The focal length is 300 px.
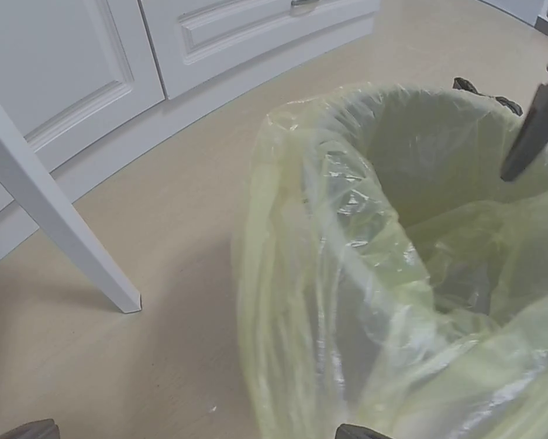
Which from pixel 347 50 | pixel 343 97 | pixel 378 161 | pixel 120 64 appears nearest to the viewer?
pixel 343 97

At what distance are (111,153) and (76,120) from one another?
9.7 centimetres

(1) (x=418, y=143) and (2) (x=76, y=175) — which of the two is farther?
(2) (x=76, y=175)

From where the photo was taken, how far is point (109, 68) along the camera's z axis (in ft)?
1.308

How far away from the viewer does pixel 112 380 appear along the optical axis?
0.955 feet

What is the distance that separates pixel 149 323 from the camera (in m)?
0.343

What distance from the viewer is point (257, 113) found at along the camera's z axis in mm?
632

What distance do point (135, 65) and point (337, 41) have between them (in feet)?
2.064

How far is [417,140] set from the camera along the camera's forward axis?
26.2cm

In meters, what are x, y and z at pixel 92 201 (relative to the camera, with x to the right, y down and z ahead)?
(-0.314, -0.043, 0.475)

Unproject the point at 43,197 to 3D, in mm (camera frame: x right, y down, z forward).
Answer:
(-164, -23, 181)

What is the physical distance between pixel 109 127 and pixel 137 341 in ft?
1.144

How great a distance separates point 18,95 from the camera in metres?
0.305

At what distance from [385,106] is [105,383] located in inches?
15.90

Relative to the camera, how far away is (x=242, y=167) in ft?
1.732

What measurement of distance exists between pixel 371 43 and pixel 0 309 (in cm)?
115.6

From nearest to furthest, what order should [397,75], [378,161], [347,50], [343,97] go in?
1. [343,97]
2. [378,161]
3. [397,75]
4. [347,50]

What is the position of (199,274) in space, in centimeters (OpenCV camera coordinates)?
(-9.8, 7.3, 39.3)

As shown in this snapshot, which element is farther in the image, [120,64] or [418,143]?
[120,64]

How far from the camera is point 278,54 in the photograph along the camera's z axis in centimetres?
69.1

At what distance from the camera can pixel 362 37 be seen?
93.9cm

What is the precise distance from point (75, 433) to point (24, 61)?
0.479m

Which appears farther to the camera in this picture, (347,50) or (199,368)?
(347,50)
